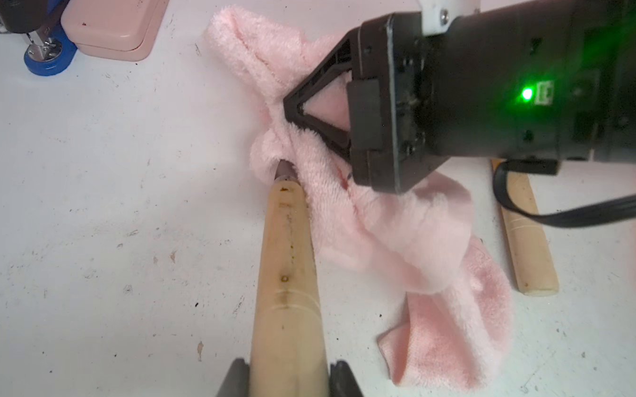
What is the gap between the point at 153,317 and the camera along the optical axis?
0.200m

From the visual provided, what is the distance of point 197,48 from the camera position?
304 mm

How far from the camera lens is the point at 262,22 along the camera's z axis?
0.203m

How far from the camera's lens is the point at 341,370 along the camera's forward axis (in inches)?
3.47

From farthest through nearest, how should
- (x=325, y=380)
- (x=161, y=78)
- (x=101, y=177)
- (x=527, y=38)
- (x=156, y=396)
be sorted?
(x=161, y=78) → (x=101, y=177) → (x=156, y=396) → (x=527, y=38) → (x=325, y=380)

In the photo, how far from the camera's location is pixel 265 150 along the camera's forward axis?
0.214 m

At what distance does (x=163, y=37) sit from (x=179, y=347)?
0.272 meters

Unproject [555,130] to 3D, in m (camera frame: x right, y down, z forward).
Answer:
(0.081, -0.022, 0.119)

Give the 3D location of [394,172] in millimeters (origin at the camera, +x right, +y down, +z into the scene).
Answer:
(30, -10, 135)

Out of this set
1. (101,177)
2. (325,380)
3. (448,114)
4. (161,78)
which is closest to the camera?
(325,380)

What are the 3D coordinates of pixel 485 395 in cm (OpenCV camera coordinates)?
(10.8, 12.2, 22.3)

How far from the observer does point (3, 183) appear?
0.704 feet

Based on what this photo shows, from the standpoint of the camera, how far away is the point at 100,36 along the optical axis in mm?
253

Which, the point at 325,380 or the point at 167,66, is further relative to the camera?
the point at 167,66

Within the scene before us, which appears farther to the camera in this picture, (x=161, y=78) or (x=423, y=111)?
(x=161, y=78)

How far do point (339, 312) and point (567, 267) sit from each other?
0.625ft

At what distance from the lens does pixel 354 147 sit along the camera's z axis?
14.2 cm

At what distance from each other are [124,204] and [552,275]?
0.318 m

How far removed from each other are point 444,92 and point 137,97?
25.4cm

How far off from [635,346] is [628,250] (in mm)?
74

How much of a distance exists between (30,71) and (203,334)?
26.7 centimetres

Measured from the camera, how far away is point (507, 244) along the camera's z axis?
0.275 meters
